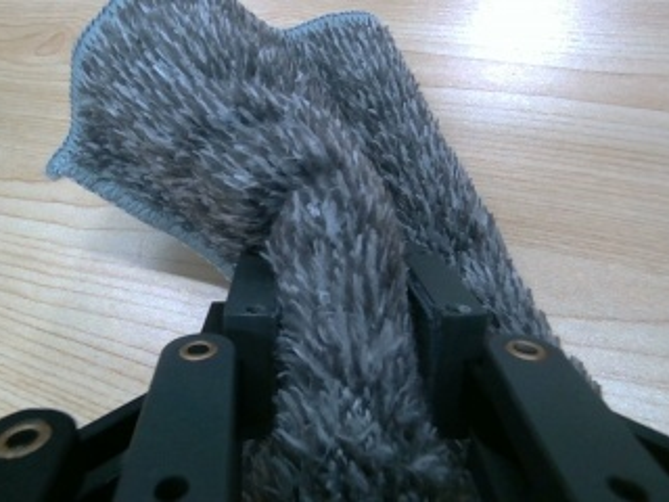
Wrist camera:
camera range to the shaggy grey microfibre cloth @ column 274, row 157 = 87 mm
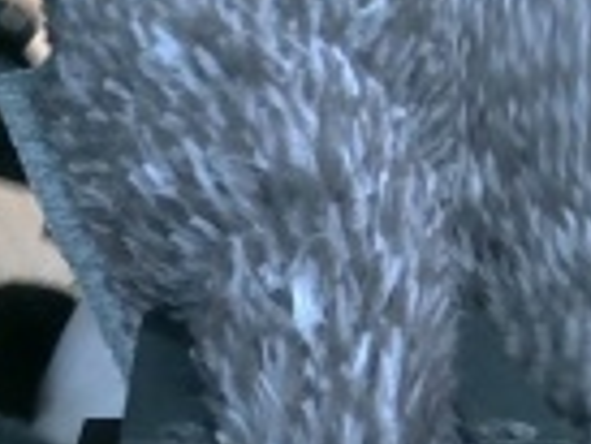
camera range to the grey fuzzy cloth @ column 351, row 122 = 90 mm
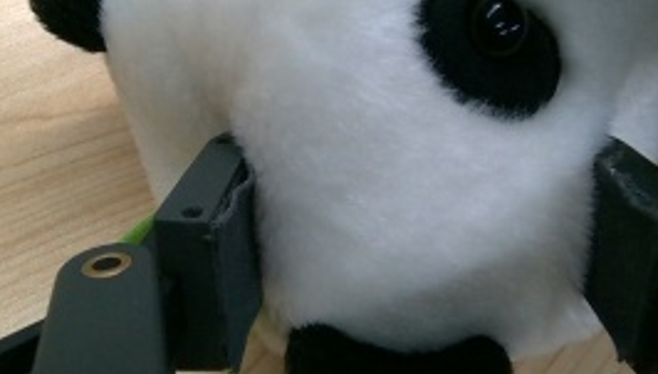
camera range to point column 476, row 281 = 93 mm
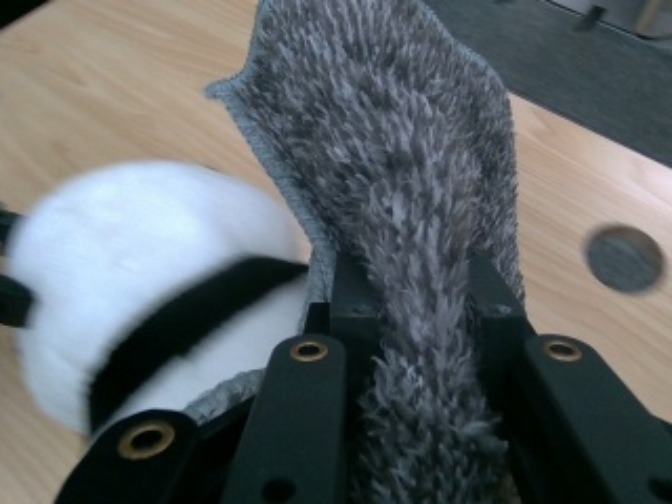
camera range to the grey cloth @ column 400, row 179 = 91 mm
